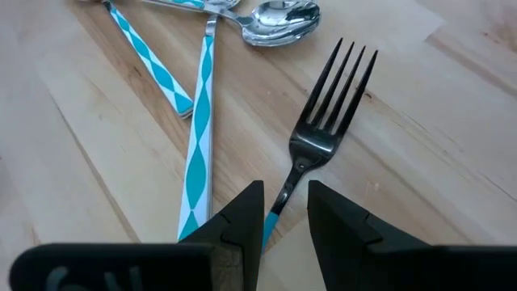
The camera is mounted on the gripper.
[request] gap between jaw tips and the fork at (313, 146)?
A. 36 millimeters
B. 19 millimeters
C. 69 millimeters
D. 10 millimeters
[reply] A. 36 millimeters
